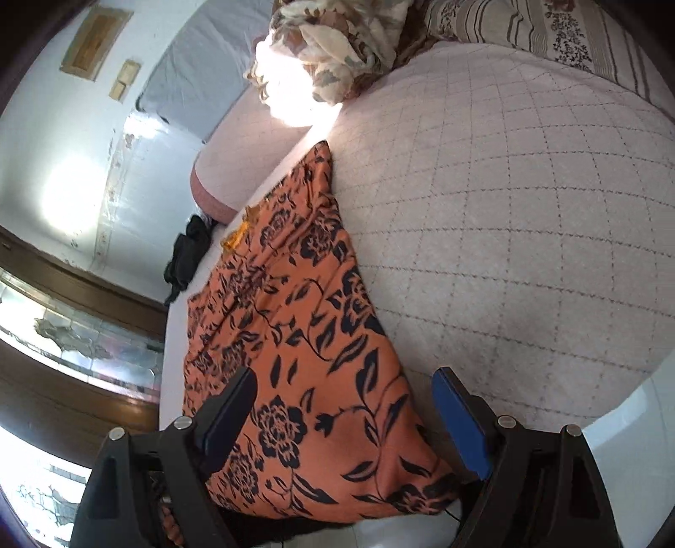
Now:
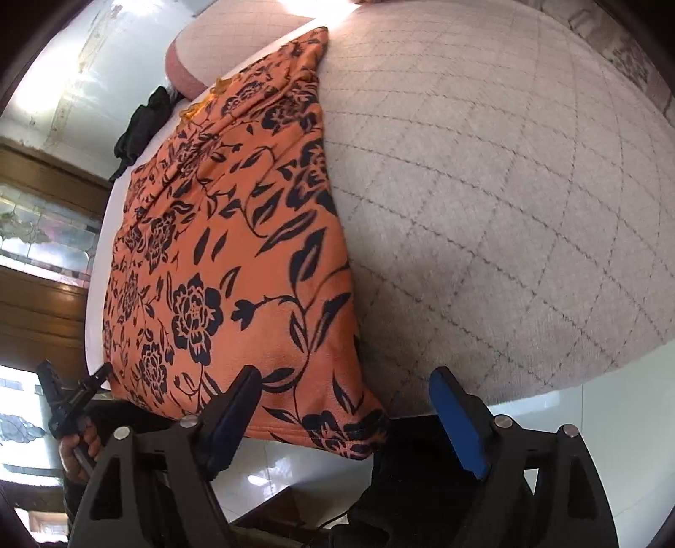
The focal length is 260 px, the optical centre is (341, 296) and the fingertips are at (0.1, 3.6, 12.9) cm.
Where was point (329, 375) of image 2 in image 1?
[402, 459]
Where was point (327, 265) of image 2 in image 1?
[385, 377]
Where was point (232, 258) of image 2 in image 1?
[306, 381]
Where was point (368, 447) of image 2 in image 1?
[441, 503]
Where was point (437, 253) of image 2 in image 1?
[468, 345]
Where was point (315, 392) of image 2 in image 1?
[391, 474]
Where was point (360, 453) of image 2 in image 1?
[436, 509]
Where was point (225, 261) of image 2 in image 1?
[300, 384]
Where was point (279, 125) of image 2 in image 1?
[316, 254]
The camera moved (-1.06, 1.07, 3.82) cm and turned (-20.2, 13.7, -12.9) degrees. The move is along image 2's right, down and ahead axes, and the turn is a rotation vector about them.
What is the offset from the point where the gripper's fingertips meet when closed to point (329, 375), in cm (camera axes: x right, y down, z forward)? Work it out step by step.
Same point in image 1: (402, 459)
Lens distortion: too large to triangulate
Depth by eye: about 13.3 cm
Right of the camera: about -0.7 cm
Down from the camera: about 4.2 cm
Offset = (right, down, depth) - fingertips = (-0.7, 4.2, 13.3) - (0.1, 3.6, 12.9) = (-0.8, 0.6, 0.4) cm
Would closing now pinch that exact spot? yes
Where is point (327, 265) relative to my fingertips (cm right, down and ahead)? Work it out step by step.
Same point in image 1: (385, 377)
Lens distortion: too large to triangulate
Depth by eye: about 14.3 cm
Right of the camera = (x - centre x) * depth / focal length = (327 - 341) * 14.3 / 260 = -0.8 cm
Down from the camera = (y - centre y) * depth / focal length = (265 - 296) * 14.3 / 260 = -1.7 cm
Offset = (right, down, depth) - fingertips = (-0.8, -1.7, 14.3) - (0.1, 3.6, 12.9) = (-0.9, -5.3, 1.4) cm
Would closing now pinch that exact spot? no
